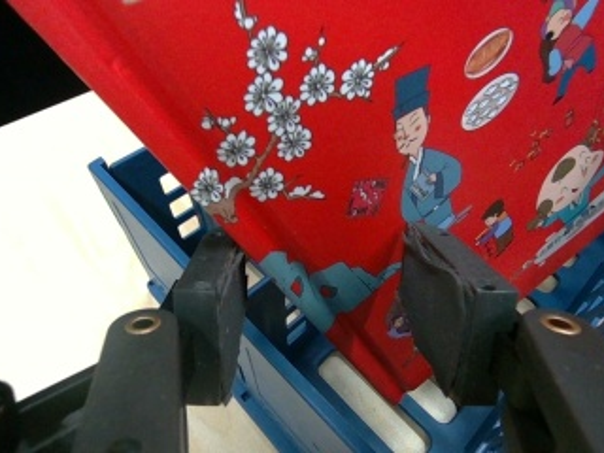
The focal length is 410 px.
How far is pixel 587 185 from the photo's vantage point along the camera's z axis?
16.6 cm

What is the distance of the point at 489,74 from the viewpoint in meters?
0.092

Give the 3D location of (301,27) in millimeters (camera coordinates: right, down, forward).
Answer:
(0, -39, 80)

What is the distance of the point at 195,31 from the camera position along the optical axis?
77 millimetres

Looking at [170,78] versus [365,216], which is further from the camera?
[365,216]

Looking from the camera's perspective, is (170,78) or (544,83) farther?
(544,83)

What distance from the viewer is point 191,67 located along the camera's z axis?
7.9 centimetres

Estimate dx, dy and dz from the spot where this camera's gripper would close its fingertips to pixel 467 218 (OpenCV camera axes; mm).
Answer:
(44, -9, 10)

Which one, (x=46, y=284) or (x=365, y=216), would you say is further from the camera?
(x=46, y=284)

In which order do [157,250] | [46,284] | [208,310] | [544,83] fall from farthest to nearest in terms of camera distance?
1. [46,284]
2. [157,250]
3. [544,83]
4. [208,310]

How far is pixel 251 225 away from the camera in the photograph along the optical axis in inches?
3.20

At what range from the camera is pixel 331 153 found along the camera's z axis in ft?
0.326

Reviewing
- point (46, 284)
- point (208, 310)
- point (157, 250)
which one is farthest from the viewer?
point (46, 284)

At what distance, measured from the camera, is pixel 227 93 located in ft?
0.271

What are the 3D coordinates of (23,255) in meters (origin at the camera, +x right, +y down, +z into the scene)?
(-0.169, 0.018, 0.241)

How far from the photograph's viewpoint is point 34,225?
256 millimetres

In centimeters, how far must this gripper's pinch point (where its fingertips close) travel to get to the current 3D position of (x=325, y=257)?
0.3

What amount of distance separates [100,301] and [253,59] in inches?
7.49

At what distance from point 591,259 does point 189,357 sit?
249 millimetres

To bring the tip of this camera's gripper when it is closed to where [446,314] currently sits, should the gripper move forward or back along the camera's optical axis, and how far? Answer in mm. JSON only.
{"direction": "back", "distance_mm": 35}

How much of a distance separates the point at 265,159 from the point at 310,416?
0.070 metres

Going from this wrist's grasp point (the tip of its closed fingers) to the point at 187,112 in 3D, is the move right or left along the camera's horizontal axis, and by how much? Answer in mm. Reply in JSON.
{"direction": "left", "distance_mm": 28}

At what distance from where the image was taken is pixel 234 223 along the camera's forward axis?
0.079m

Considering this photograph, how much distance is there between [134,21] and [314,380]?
0.168 m

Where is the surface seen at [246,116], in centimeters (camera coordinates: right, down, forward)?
(-1.2, -2.3, 8.6)

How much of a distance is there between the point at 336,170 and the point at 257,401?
12.6 cm
